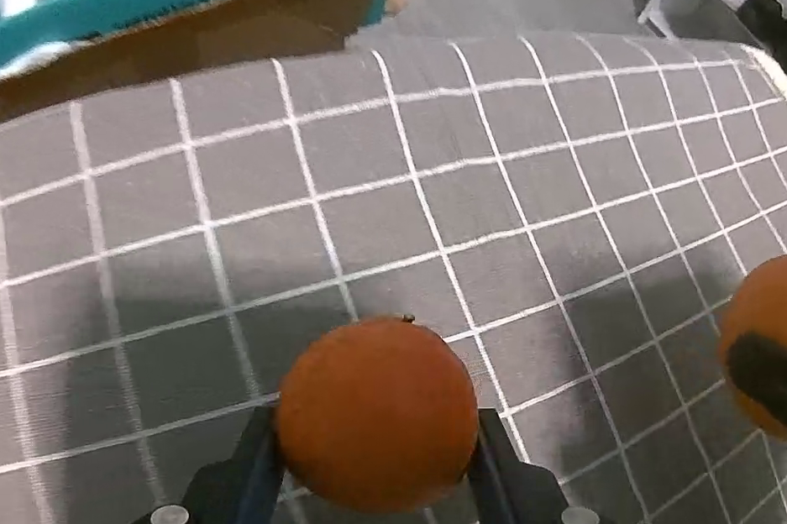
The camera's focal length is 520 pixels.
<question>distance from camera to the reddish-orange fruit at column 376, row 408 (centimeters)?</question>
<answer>9.5 cm.</answer>
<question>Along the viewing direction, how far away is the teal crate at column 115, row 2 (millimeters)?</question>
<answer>270 mm.</answer>
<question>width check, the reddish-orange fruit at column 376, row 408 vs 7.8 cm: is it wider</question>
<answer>No.</answer>
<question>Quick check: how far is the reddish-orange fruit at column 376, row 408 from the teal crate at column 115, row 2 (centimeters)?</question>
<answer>32.0 cm.</answer>
